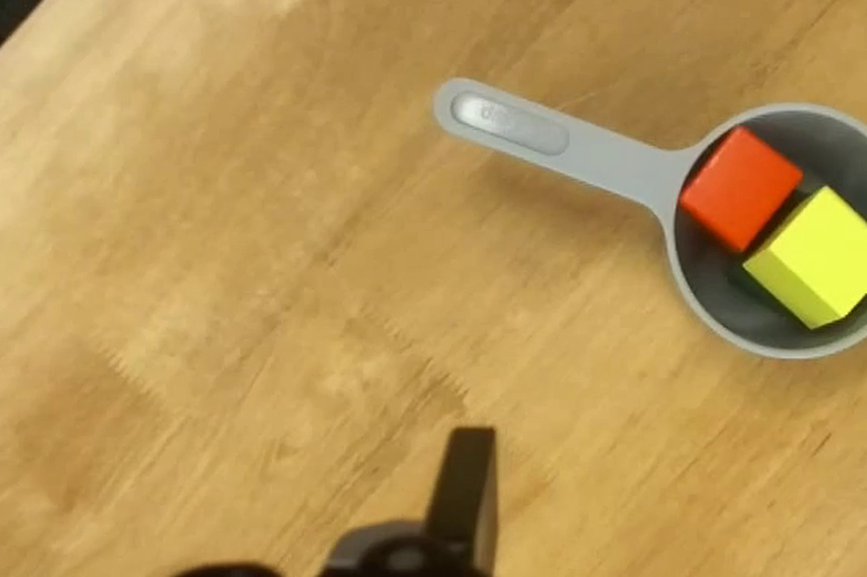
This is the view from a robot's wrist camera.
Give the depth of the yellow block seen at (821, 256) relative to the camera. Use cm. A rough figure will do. 32
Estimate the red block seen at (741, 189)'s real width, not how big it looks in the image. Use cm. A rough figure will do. 3
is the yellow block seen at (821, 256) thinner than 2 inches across Yes
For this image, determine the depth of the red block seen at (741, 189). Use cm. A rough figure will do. 32
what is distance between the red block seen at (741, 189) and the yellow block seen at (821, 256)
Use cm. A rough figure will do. 3
